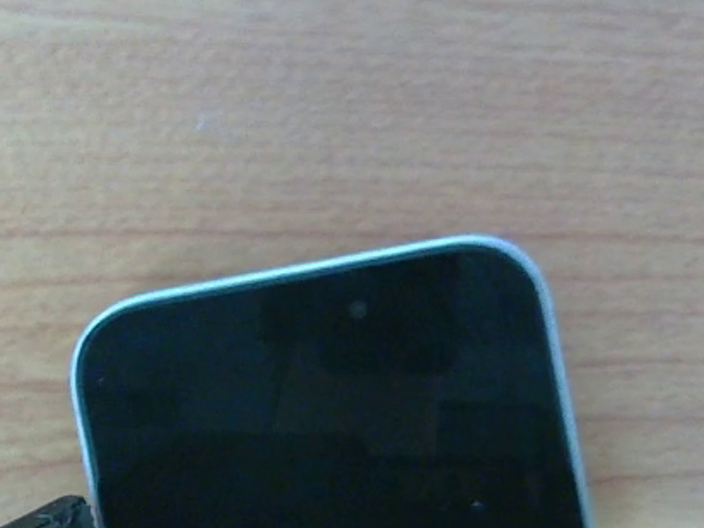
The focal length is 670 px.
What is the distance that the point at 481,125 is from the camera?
0.361 feet

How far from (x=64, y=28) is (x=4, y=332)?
0.159 ft

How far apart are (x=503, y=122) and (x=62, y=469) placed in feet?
0.292

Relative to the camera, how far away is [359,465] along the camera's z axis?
100 mm

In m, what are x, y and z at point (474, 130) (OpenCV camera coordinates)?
(0.020, -0.022, 0.110)

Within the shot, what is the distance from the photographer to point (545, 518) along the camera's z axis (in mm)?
100

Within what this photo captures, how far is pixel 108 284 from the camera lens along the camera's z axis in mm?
107

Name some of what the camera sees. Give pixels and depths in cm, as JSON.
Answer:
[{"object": "phone", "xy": [356, 481], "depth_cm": 10.0}]

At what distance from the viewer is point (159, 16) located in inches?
4.35

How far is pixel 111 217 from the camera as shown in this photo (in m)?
0.108

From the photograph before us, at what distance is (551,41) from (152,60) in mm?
65

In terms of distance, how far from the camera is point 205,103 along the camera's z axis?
0.110 metres

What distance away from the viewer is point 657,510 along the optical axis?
0.347 feet

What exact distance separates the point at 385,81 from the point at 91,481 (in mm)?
77

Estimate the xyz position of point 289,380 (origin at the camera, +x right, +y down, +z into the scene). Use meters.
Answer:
(-0.009, 0.017, 0.100)
